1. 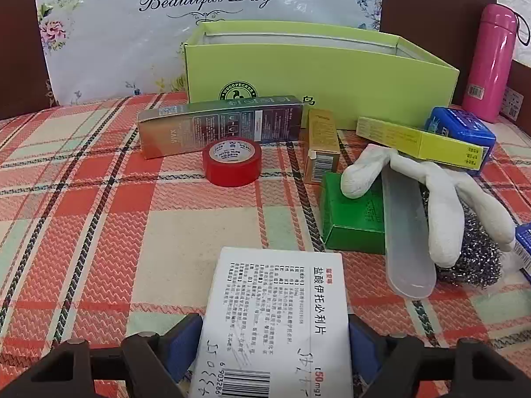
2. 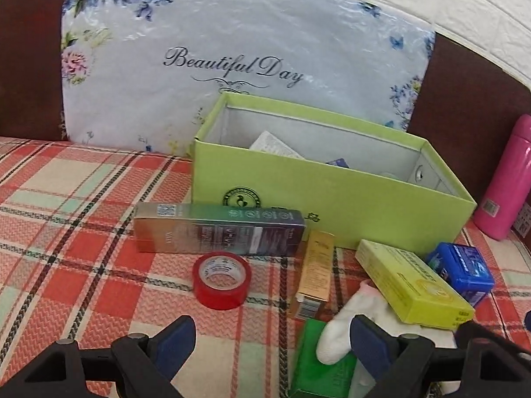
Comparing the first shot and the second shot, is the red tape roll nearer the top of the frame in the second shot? no
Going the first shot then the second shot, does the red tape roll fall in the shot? yes
